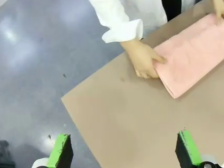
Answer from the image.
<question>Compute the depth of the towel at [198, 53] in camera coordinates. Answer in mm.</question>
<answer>673mm from the camera.</answer>
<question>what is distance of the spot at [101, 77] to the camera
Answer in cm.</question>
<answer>Around 77.9cm.</answer>
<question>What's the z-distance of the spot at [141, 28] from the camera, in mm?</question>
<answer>The depth is 637mm.</answer>
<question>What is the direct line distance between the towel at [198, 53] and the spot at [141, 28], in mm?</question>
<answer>Close to 247mm.</answer>
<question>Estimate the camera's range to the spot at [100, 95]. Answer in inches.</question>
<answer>Estimated at 29.6in.</answer>
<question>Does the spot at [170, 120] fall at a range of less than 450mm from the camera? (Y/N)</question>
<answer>N</answer>
